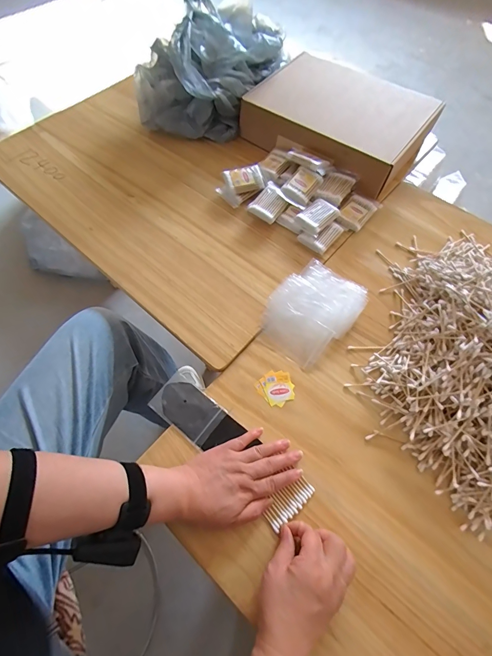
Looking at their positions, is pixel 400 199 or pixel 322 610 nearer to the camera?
pixel 322 610

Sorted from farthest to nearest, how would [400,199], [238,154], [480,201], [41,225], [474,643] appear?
[480,201], [41,225], [238,154], [400,199], [474,643]

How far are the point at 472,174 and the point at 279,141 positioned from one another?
1196 millimetres

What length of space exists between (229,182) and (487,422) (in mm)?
574

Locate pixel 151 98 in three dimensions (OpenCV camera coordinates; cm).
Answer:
(-21.8, -53.2, 72.8)

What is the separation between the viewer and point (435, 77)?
174.7 centimetres

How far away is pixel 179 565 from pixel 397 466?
2.109 feet

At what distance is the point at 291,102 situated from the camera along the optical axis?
0.706m

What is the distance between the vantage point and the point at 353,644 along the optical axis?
0.399 metres

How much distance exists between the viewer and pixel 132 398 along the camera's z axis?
0.649 metres

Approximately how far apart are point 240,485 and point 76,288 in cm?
95.3

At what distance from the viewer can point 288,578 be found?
375 millimetres

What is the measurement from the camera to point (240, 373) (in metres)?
0.527

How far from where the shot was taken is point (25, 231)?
3.600 feet

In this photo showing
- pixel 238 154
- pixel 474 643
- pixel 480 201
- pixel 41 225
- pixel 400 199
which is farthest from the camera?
pixel 480 201

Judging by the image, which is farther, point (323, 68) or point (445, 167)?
point (445, 167)

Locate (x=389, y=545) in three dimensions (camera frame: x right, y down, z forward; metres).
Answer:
(0.175, 0.266, 0.438)

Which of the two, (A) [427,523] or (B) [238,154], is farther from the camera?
(B) [238,154]

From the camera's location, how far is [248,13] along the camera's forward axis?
73.0cm

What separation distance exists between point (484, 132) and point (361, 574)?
197.0 centimetres

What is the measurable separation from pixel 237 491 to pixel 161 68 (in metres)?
0.846

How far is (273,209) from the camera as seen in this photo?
63.2cm

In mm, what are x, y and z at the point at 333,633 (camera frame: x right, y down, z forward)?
(97, 343, 404)
